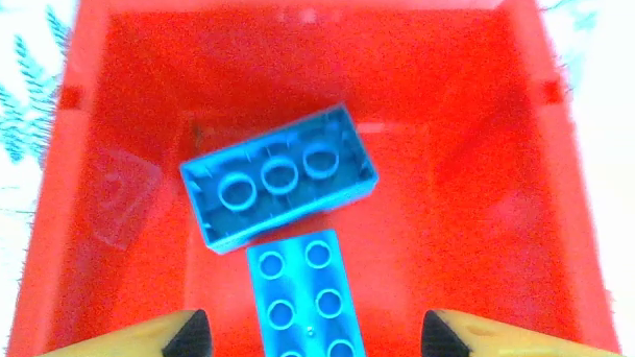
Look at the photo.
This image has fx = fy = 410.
Suppose the red bin at pixel (67, 191) moved straight down the image without any sideways drift. Would it end up in the left half of the frame?

Yes.

To tow the red bin at pixel (67, 191) toward the nearer side edge of the picture, do you pull it left?

Yes.

Reading the photo row by row from the top, which of the studs-up blue brick at pixel (311, 331) or the upside-down blue brick at pixel (279, 185) would you reach first?

The upside-down blue brick.

